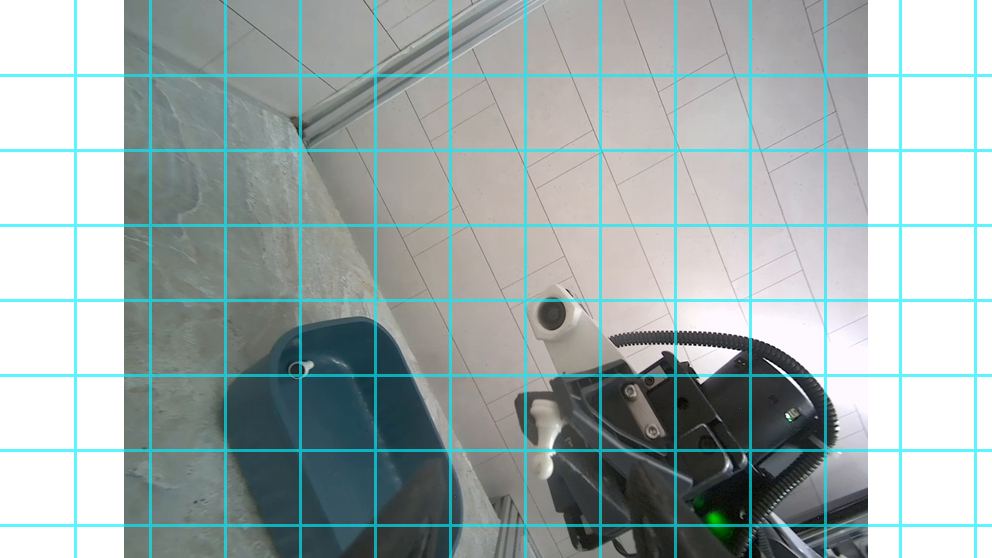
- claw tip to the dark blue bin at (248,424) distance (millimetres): 244
